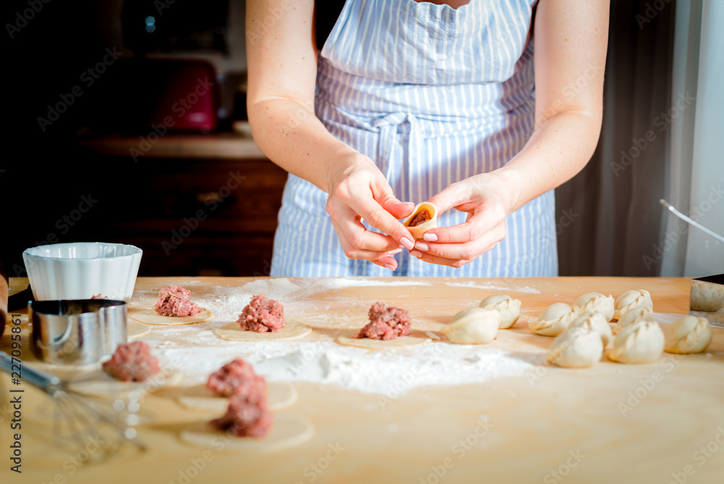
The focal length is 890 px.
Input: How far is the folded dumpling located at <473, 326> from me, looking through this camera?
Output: I'd estimate 84.6 centimeters.
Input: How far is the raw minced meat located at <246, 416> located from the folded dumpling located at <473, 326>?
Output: Around 27.0 centimeters, point to point.
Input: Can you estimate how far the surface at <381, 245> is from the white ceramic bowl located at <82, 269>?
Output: ~31.2 centimeters
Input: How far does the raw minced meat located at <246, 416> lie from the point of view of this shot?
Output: 66.1 centimeters or so.
